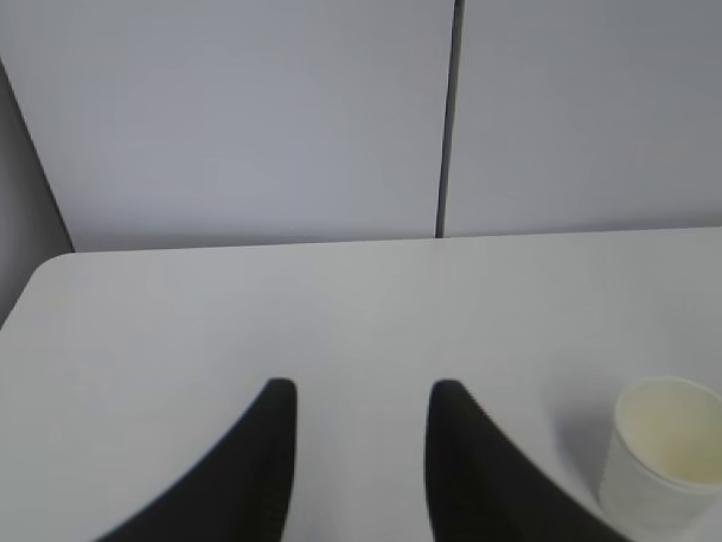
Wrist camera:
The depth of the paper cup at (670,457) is 36.1 centimeters.
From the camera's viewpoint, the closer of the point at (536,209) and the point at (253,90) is the point at (253,90).
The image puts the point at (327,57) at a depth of 49.6 centimeters.
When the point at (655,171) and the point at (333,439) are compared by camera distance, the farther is the point at (655,171).
